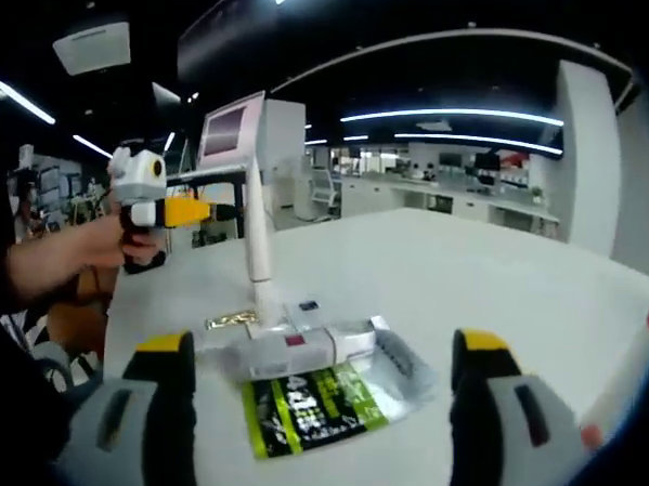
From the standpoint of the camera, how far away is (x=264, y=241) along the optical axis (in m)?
0.252

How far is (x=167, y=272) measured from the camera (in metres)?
0.342

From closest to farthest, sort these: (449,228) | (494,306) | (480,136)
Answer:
(494,306) → (449,228) → (480,136)

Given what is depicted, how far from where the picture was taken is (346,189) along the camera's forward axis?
304.8cm

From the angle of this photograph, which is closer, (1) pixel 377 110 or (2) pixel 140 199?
(2) pixel 140 199

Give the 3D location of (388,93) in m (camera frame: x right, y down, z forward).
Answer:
(1.221, -2.796, 3.475)

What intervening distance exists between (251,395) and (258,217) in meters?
0.178

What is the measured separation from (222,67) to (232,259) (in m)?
3.452

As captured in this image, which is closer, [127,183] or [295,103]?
[127,183]

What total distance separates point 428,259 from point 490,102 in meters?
4.209

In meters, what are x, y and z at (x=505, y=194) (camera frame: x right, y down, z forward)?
(3.661, -0.948, 3.429)

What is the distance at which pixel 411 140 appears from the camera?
447.0 cm

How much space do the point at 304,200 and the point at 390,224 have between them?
317.7 centimetres

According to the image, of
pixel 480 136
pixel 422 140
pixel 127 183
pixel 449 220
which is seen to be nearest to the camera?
pixel 127 183

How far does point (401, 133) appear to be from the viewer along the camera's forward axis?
4405mm

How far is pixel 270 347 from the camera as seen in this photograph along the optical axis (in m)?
0.159

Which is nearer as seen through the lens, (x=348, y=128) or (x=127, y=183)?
(x=127, y=183)

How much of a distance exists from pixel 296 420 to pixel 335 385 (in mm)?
44

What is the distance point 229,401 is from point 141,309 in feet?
0.654

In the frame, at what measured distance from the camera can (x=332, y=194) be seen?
10.712 ft

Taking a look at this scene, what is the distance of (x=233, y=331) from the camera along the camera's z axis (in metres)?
0.181

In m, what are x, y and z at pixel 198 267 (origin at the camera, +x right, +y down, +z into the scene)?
(-0.232, 0.047, 0.373)

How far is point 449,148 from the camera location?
3971 mm
